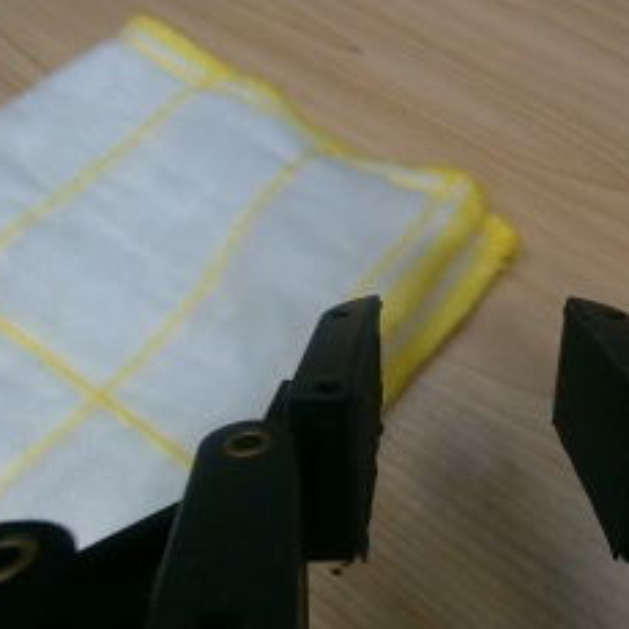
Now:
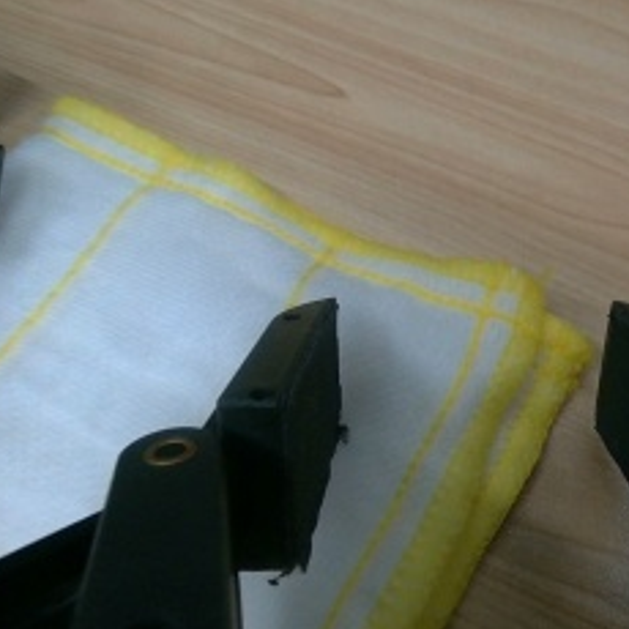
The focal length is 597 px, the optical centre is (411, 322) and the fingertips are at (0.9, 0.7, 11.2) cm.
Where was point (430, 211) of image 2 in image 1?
[414, 142]
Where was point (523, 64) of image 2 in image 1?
[504, 49]
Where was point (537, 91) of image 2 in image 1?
[511, 70]
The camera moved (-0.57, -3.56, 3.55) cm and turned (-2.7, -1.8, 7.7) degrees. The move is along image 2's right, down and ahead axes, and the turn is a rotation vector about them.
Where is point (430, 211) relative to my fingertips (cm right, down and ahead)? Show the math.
In image 1: (414, 142)
Lens distortion: small
Corrected for the turn = (414, 142) rotated by (2.7, 1.8, -7.7) degrees = (406, 111)
Shift in y = 111 - 211 = -100 px
Pixels from centre = 111 - 322 = -211 px
Depth = (focal length * move down - pixels from centre * move ahead) / shift = (597 * (-3.56) - (-211) * 3.55) / (-100) = (-2125.32 - (-749.05)) / (-100) = -1376.27 / (-100) = 13.8 cm
Right of the camera = (x - centre x) * depth / focal length = (430 - 411) * 13.8 / 597 = 0.4 cm
Down from the camera = (y - centre y) * depth / focal length = (211 - 322) * 13.8 / 597 = -2.6 cm
Offset = (right, down, depth) - fingertips = (0.4, -2.6, 13.8) - (0.9, 0.7, 11.2) = (-0.5, -3.3, 2.6) cm
Is that point where the fingertips would close? no
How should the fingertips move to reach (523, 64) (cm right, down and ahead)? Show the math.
In image 1: (504, 49)
Lens distortion: small
Corrected for the turn = (504, 49) rotated by (2.7, 1.8, -7.7) degrees = (485, 1)
Shift in y = 1 - 64 = -63 px
Pixels from centre = 1 - 322 = -321 px
Depth = (focal length * move down - pixels from centre * move ahead) / shift = (597 * (-3.56) - (-321) * 3.55) / (-63) = (-2125.32 - (-1139.55)) / (-63) = -985.77 / (-63) = 15.6 cm
Right of the camera = (x - centre x) * depth / focal length = (523 - 411) * 15.6 / 597 = 2.9 cm
Down from the camera = (y - centre y) * depth / focal length = (64 - 322) * 15.6 / 597 = -6.7 cm
Offset = (right, down, depth) - fingertips = (2.9, -6.7, 15.6) - (0.9, 0.7, 11.2) = (2.0, -7.4, 4.4) cm
Is that point where the fingertips would close? no
